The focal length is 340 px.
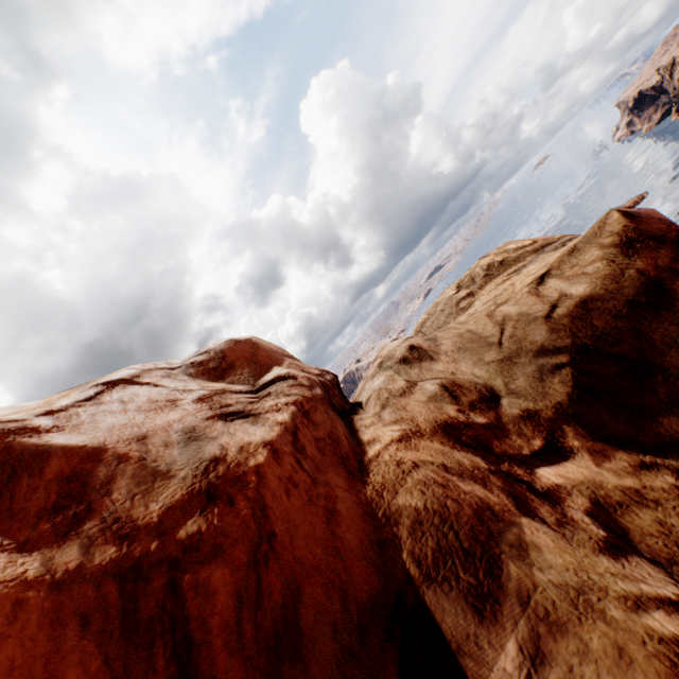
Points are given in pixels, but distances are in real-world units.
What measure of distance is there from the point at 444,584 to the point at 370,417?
320 cm

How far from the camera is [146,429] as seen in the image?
4297 millimetres

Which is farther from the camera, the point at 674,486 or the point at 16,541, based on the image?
the point at 674,486

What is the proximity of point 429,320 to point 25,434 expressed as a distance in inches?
442

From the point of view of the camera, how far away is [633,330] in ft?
17.1

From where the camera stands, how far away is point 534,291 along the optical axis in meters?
6.98

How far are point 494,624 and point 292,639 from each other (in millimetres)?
1727

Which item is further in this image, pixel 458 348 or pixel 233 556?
pixel 458 348

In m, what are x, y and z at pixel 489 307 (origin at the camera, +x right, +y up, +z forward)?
(3.61, 0.78, 8.17)

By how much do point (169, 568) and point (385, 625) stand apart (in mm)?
2107

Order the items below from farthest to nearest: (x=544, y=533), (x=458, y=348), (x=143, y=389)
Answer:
(x=458, y=348)
(x=143, y=389)
(x=544, y=533)

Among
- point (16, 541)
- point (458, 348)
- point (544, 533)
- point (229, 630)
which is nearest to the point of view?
point (229, 630)

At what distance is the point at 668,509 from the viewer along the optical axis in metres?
3.78

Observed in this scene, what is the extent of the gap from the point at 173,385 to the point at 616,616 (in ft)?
20.5

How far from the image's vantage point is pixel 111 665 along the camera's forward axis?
7.55ft

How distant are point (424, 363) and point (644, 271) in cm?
430

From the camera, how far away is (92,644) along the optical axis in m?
2.31

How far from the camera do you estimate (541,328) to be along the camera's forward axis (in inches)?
243

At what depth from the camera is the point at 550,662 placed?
242 centimetres

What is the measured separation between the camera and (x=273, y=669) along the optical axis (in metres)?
2.72

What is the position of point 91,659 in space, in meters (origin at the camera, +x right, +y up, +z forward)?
(-1.65, -2.13, 2.27)

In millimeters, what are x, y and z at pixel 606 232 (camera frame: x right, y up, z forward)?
(5001, 1998, 6363)

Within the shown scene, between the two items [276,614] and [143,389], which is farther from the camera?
[143,389]
